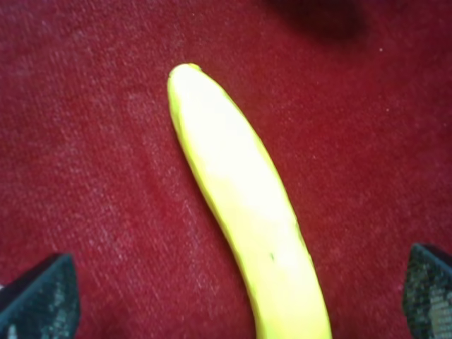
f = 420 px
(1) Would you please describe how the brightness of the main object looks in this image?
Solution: The main object looks very bright and overexposed, with much of its surface detail washed out.
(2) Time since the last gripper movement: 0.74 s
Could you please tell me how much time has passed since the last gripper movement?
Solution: 0.74 seconds
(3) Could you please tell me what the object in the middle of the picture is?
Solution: It looks like a yellow banana, possibly a toy or artificial one.
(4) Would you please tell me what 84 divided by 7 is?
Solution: 84 divided by 7 is 12.
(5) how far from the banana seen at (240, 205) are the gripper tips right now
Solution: 2.2 inches
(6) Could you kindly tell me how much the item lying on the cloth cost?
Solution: I'm sorry, but its price can't be told from the photo.
